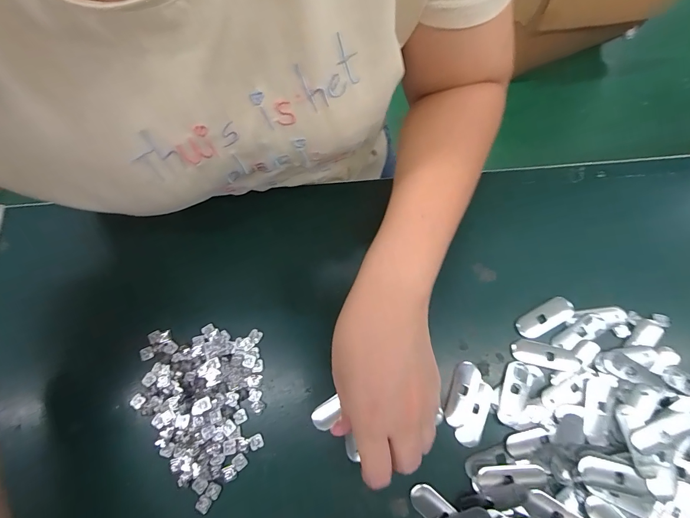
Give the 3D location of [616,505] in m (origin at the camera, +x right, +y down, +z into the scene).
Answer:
(0.192, 0.174, 0.247)

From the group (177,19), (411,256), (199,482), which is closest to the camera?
(177,19)

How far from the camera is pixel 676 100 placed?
3.751 feet

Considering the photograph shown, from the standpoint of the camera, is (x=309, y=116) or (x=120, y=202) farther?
(x=120, y=202)

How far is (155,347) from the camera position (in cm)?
29.6

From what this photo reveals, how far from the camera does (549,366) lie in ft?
0.944

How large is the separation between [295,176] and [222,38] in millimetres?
131

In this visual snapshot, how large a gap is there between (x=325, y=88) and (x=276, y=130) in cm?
4.3

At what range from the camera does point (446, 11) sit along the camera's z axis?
0.727 ft

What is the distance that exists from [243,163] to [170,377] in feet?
0.606

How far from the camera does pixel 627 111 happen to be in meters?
1.166

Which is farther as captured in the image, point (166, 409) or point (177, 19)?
point (166, 409)

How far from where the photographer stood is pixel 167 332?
30.4 cm

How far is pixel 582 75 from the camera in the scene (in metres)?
1.219

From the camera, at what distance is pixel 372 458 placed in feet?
0.693

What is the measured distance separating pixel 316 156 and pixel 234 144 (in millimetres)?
58

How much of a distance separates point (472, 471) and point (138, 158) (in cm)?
32.1

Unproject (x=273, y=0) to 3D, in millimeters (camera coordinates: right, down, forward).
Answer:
(-35, -127, 171)

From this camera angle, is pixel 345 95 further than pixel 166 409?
No

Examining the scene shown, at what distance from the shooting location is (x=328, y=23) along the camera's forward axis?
7.28 inches

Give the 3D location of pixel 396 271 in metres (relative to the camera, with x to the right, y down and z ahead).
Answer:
(0.034, 0.008, 0.235)

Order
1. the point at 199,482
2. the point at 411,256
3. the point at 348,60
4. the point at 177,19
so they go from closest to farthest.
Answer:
1. the point at 177,19
2. the point at 348,60
3. the point at 411,256
4. the point at 199,482

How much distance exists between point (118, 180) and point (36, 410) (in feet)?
0.753
